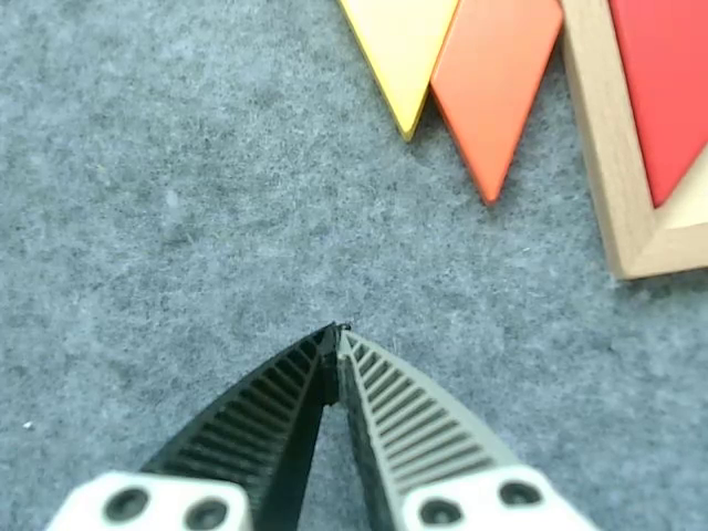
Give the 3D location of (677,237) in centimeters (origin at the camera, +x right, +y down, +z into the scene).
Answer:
(7.5, -0.7, 11.6)

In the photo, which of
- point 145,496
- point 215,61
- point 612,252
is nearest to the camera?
point 145,496

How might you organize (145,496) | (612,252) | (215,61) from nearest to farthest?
(145,496) < (612,252) < (215,61)

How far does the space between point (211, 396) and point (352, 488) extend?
45 mm

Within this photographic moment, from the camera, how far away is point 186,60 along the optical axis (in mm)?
143

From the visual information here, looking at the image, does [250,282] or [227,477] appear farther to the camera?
[250,282]

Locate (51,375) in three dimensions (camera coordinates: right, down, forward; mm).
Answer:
(-88, 32, 145)

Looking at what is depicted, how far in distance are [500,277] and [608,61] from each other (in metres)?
0.06

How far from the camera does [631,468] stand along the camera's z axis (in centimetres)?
12.2

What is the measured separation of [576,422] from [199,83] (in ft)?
0.44

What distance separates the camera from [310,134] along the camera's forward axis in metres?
0.14

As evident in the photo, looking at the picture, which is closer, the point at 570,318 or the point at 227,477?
the point at 227,477

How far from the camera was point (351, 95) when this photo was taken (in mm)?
137

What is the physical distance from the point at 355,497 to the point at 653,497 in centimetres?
7.3

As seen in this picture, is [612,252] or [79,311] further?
[79,311]

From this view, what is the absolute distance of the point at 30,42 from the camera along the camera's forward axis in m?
0.15

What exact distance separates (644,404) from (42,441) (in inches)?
6.41

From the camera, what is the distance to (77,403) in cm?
14.3

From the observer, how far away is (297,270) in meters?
0.14

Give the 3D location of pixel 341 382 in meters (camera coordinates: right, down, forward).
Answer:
(-0.003, 0.028, 0.119)

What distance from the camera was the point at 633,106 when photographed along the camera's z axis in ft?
0.39

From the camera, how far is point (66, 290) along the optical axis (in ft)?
0.48

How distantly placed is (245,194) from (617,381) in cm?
10.8
